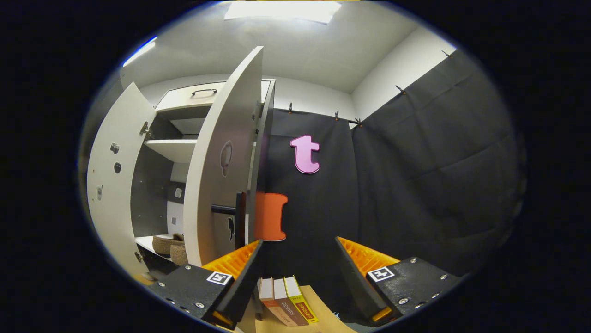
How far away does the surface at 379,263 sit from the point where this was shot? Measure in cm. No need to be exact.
8 centimetres
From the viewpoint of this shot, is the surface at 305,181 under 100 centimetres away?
yes
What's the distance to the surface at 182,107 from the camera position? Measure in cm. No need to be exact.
38 centimetres
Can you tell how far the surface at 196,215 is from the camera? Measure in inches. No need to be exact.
4 inches
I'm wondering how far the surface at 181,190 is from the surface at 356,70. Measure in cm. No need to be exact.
227 centimetres
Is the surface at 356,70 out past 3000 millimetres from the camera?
no
